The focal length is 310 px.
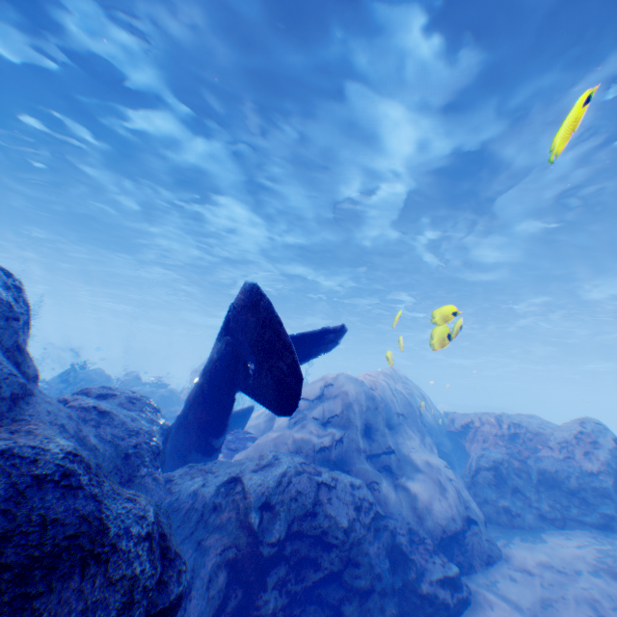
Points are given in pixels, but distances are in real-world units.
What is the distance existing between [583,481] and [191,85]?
56.4 ft

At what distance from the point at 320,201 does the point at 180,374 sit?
154ft

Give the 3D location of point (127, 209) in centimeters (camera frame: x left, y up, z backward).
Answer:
(1101, 602, -1880)

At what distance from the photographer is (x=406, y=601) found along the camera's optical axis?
20.3 ft

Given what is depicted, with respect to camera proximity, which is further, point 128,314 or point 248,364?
point 128,314

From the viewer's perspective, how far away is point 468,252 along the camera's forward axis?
719 inches

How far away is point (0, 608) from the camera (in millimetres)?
1766

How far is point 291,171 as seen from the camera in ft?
45.6

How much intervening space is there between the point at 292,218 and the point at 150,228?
10.1m

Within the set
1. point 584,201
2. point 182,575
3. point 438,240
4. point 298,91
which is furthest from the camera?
point 438,240

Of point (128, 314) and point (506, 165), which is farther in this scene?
point (128, 314)

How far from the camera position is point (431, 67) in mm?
9133

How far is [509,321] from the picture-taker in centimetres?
2830

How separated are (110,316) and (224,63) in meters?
51.5

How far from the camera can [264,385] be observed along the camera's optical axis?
442 centimetres

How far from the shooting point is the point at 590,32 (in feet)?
25.8

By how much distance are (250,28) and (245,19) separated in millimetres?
224

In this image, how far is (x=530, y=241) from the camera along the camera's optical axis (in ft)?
54.0

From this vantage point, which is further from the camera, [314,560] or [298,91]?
[298,91]

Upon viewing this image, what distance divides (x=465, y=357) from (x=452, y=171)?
125 ft

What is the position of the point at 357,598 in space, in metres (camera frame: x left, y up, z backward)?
(-0.89, -5.29, -5.63)

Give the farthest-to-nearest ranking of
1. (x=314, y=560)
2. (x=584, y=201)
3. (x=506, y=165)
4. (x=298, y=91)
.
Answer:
(x=584, y=201) > (x=506, y=165) > (x=298, y=91) > (x=314, y=560)

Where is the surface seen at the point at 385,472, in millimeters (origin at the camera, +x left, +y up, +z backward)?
(-2143, -4596, -8625)
